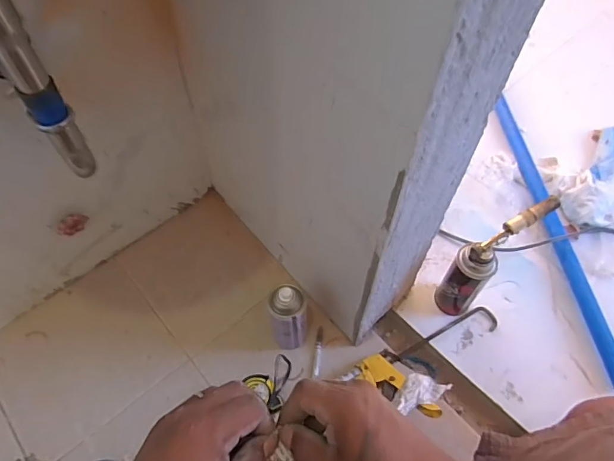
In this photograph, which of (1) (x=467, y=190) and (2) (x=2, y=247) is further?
(1) (x=467, y=190)

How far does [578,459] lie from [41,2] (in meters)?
0.776

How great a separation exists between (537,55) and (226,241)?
1161 mm

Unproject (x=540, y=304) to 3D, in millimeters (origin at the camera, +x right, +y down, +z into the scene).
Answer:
(452, 142, 878)

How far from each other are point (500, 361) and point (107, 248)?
788 millimetres

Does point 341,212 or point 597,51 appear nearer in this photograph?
point 341,212

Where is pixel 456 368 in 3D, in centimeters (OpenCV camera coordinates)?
(26.4, 24.5, 80.4)

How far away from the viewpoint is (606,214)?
96.5 cm

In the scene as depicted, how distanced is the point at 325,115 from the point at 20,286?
693mm

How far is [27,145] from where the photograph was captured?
2.322 ft

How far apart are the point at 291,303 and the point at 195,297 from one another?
0.887 ft

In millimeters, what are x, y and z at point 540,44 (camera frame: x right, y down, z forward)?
(753, -600, 1463)

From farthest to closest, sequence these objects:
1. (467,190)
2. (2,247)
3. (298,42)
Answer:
(467,190)
(2,247)
(298,42)

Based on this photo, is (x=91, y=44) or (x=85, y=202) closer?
(x=91, y=44)

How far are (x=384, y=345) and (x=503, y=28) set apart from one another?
1.954ft

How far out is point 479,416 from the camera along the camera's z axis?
2.598ft

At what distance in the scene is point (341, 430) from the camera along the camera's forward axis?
0.309 meters

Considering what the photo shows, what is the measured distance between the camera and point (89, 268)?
92.5cm

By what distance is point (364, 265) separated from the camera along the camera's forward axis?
2.045ft

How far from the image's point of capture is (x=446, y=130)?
0.440 m

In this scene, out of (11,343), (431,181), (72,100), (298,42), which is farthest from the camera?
(11,343)

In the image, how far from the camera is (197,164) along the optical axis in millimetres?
949

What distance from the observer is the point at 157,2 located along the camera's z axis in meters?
0.668
